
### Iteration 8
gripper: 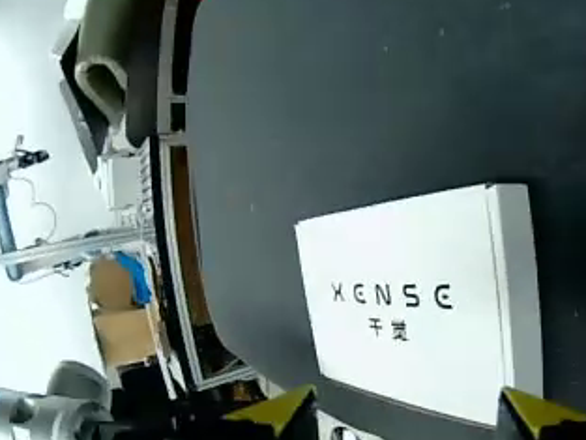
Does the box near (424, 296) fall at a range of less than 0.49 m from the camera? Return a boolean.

True

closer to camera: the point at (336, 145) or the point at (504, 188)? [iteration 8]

The point at (504, 188)


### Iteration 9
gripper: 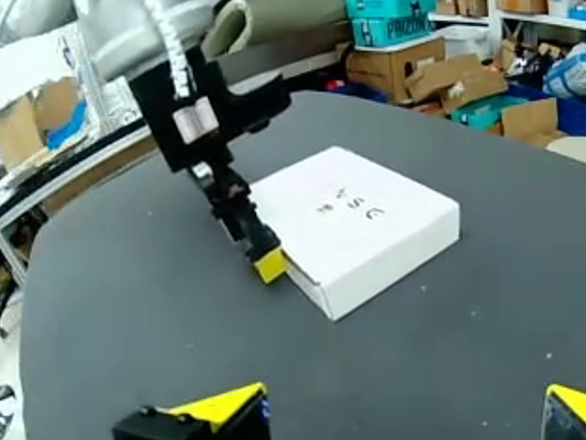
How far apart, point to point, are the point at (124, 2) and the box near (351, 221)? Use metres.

Approximately 0.257 m

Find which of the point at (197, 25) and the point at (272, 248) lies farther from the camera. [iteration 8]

The point at (197, 25)

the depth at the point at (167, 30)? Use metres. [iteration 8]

Approximately 1.904 m

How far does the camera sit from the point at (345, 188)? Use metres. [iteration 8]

Approximately 0.352 m

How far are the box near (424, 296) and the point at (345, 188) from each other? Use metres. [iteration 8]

Approximately 0.146 m

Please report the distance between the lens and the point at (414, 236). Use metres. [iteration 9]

Approximately 0.313 m

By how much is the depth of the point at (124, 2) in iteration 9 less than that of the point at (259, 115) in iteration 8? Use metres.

0.277 m

